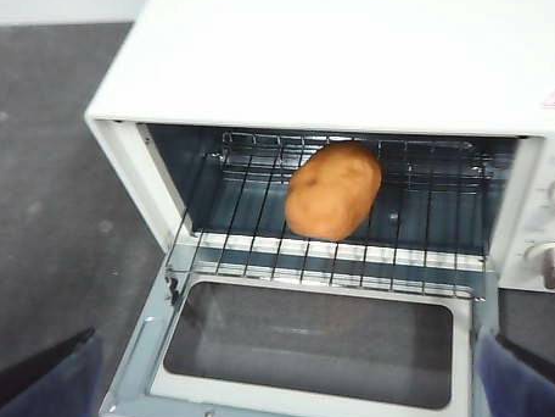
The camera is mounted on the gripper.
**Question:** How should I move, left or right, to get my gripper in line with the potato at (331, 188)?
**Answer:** right

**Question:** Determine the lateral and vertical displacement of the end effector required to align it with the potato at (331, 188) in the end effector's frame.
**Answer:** right by 2.4 centimetres / down by 4.1 centimetres

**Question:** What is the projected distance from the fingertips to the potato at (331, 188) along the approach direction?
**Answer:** 27.2 centimetres

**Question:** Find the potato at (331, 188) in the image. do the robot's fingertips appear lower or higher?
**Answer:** lower

